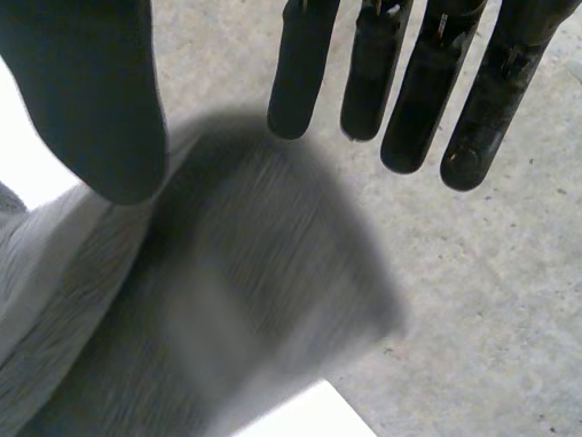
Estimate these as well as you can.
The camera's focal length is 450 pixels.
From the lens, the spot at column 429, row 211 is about 0.65 m away.
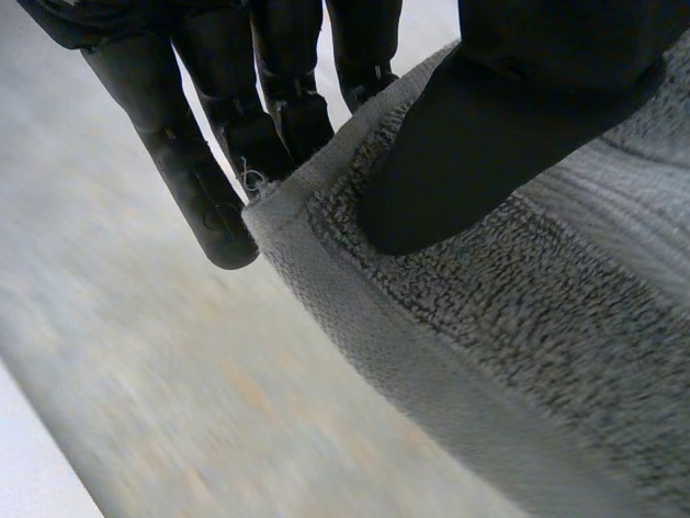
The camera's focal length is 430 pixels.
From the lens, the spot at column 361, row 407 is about 0.52 m away.
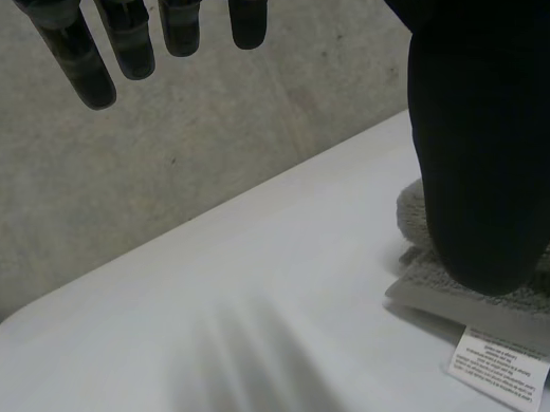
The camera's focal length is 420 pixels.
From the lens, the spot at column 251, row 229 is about 0.54 m away.
